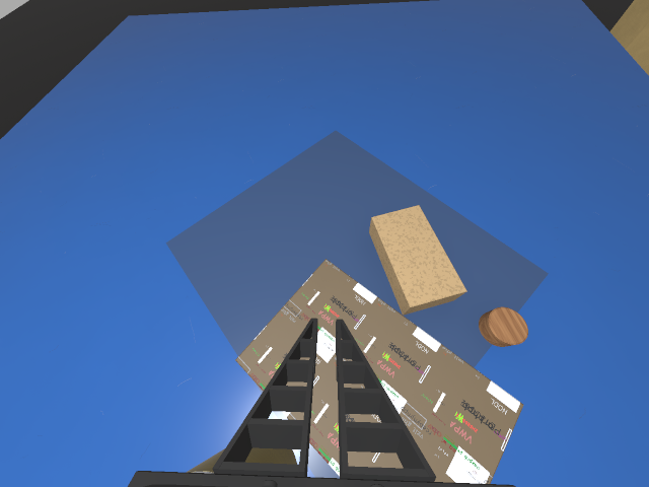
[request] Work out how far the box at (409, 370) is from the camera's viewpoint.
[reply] 6.7in
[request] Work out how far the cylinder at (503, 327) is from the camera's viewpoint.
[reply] 9.3in
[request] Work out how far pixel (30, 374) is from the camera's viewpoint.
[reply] 10.7in
